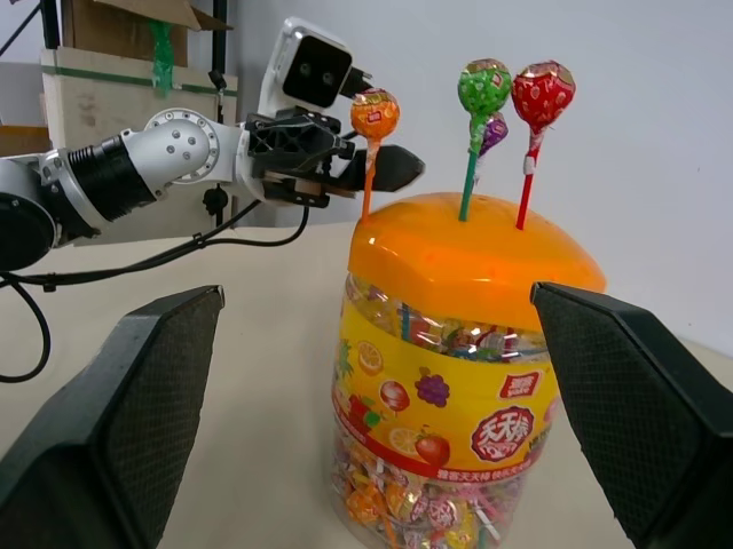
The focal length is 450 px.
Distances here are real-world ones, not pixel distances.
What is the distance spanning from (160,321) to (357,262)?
0.509 ft

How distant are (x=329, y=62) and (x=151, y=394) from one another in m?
0.271

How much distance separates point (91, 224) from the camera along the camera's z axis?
1.046ft

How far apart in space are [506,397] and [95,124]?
1.029 m

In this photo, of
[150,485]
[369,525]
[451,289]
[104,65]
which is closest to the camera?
[150,485]

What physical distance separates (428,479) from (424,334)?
0.082 meters

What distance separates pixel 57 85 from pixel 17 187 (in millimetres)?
794

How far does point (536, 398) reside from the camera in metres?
0.205

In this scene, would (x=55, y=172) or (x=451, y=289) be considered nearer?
(x=451, y=289)

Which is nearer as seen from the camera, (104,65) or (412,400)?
(412,400)

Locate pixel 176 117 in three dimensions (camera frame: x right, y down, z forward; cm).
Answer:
(-13.9, -11.7, 33.3)

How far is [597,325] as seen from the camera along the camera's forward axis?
0.077m

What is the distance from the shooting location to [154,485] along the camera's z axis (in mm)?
66

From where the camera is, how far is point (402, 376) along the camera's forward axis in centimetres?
21.2

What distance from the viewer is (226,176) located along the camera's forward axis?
34.5 cm

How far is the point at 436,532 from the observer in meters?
0.239

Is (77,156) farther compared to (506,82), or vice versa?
(77,156)

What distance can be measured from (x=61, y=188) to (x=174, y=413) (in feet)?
0.979

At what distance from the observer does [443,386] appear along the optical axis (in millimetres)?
202

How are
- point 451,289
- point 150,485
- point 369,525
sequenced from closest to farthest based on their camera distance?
point 150,485 < point 451,289 < point 369,525

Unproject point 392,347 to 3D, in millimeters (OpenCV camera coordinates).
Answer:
(14, 35, 210)

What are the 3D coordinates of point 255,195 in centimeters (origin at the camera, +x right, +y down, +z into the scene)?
(-7.3, -5.3, 30.4)

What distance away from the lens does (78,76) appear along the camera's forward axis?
0.887m
